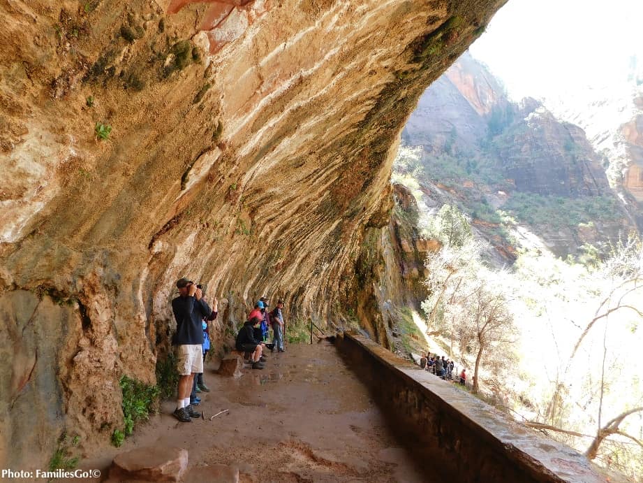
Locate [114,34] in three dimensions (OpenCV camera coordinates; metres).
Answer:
(-1.50, -1.50, 2.80)

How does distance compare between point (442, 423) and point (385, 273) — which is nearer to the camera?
point (442, 423)

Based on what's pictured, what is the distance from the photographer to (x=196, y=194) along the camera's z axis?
196 inches

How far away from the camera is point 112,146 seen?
3.29m

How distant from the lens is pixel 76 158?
9.82ft

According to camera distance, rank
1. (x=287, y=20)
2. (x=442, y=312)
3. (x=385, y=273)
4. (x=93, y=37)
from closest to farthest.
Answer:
(x=93, y=37), (x=287, y=20), (x=385, y=273), (x=442, y=312)

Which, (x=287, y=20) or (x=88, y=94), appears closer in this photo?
(x=88, y=94)

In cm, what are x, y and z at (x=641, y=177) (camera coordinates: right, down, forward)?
(5440, -1079, 6544)

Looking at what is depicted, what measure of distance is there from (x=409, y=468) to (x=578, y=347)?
1634 cm

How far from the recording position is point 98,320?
3594 millimetres

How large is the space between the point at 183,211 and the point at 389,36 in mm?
3882

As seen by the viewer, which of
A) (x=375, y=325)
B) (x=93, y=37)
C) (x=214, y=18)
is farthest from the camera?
(x=375, y=325)

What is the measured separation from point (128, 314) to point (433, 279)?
85.3 feet

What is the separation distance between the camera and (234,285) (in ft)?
30.8

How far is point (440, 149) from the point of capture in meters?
75.6

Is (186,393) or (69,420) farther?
(186,393)

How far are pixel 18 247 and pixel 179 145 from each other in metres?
1.70

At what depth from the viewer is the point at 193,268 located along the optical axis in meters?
6.35

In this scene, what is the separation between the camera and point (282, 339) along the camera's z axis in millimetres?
10555

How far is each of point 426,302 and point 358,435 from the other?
2473 cm

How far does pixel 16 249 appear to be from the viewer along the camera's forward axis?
9.20 feet

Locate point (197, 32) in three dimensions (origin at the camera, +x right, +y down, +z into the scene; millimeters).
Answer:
(-1031, -1741, 3215)

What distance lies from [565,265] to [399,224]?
1201 inches
